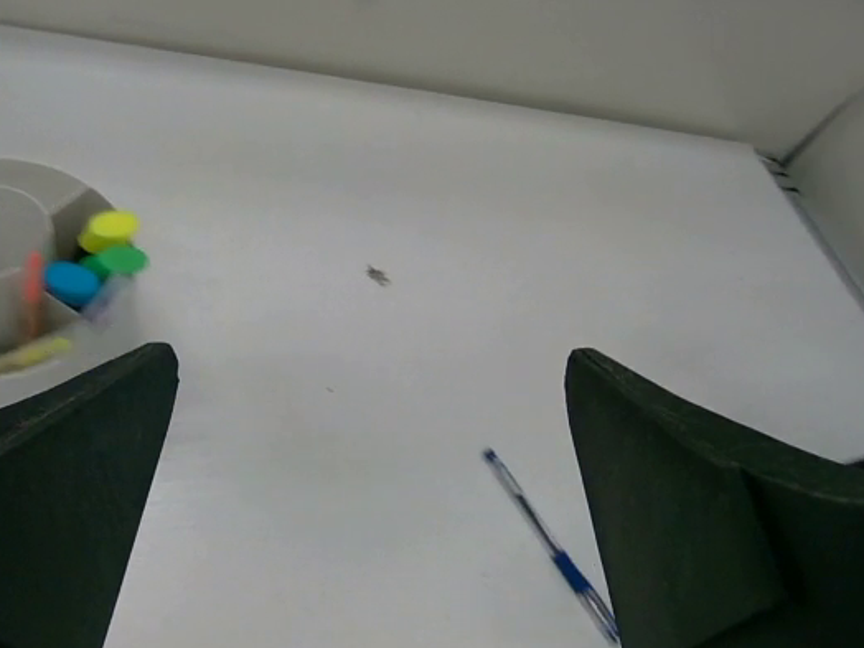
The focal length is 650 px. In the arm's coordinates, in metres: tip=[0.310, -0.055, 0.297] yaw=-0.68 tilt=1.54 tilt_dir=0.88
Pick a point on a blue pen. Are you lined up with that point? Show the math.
Blue pen: pixel (586, 594)
Going straight down, the gripper lands at: (220, 604)
Offset right in the image ≈ 0.239 m
Offset up in the image ≈ 0.022 m
Image right, in the arm's axes = (cos(yaw), sin(yaw)) = (cos(-0.68), sin(-0.68)) = (0.778, -0.629)
Image up, in the arm's axes = (-sin(yaw), cos(yaw)) = (0.629, 0.778)
Move = offset right · image right + offset up · image up = 0.239 · (0.778, -0.629) + 0.022 · (0.629, 0.778) = (0.200, -0.133) m
Goal = tip + move = (0.310, -0.055) + (0.200, -0.133) = (0.510, -0.188) m
Distance to move = √(0.200² + (-0.133)²) = 0.240 m
Lined up (within 0.02 m)? 0.240 ≥ 0.02, so no
